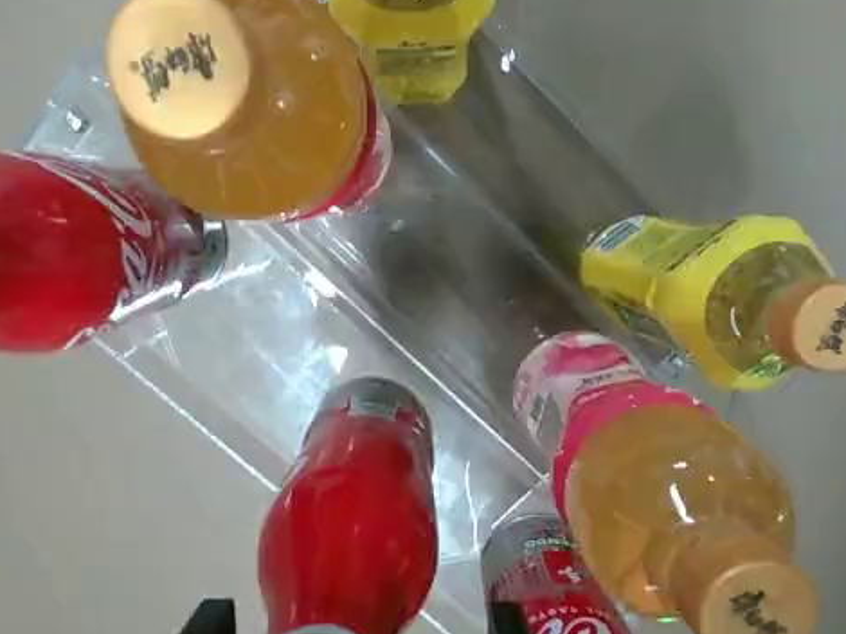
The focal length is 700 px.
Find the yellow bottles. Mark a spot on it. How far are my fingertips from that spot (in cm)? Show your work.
Where the fingertips would meet: at (363, 629), depth ≈ 15.6 cm
Yellow bottles: at (684, 285), depth ≈ 27.1 cm
Ahead = object depth − fingertip depth = 27.1 − 15.6 = 11.5 cm
Right of the fingertips ≈ 11.9 cm
Down from the fingertips ≈ -9.6 cm
Distance = √(ahead² + right² + down²) = √(11.5² + 11.9² + (-9.6)²) = 19.1 cm
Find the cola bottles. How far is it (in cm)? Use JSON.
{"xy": [350, 564], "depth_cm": 16.9}
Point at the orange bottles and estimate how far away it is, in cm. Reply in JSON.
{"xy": [639, 503], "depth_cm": 20.2}
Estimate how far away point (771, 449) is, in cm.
46.1
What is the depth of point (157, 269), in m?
0.203
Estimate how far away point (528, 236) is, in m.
0.428
